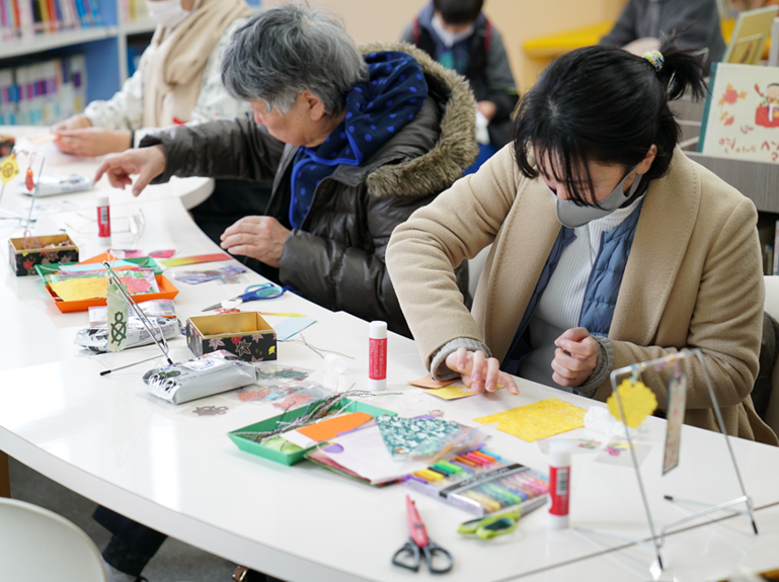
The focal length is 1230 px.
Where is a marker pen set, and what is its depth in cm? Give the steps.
Location: (480, 482)
Edge pixels: (403, 478), (548, 487)
Apparent size = √((548 − 403)² + (487 − 478)²) = 145 px
Actual size ≈ 18.6 cm
Depth = focal length × actual size / apparent size = 1230 × 18.6 / 145 = 157.8 cm
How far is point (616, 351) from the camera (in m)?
1.934
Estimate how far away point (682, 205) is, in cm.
194.0
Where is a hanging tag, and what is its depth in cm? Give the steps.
Location: (675, 419)
Edge pixels: (665, 474), (678, 364)
Apparent size = √((678 − 665)² + (474 − 364)²) = 111 px
Actual size ≈ 13.3 cm
Depth = focal length × actual size / apparent size = 1230 × 13.3 / 111 = 147.4 cm
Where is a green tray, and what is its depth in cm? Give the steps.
Location: (286, 446)
Edge pixels: (239, 446), (395, 412)
Apparent size = √((395 − 239)² + (446 − 412)²) = 160 px
Actual size ≈ 21.3 cm
Depth = focal length × actual size / apparent size = 1230 × 21.3 / 160 = 163.7 cm
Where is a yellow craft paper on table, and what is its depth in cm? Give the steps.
Location: (538, 419)
Edge pixels: (475, 421), (583, 416)
Apparent size = √((583 − 475)² + (421 − 416)²) = 108 px
Actual size ≈ 15.7 cm
Depth = focal length × actual size / apparent size = 1230 × 15.7 / 108 = 178.8 cm
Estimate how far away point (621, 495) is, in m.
1.580
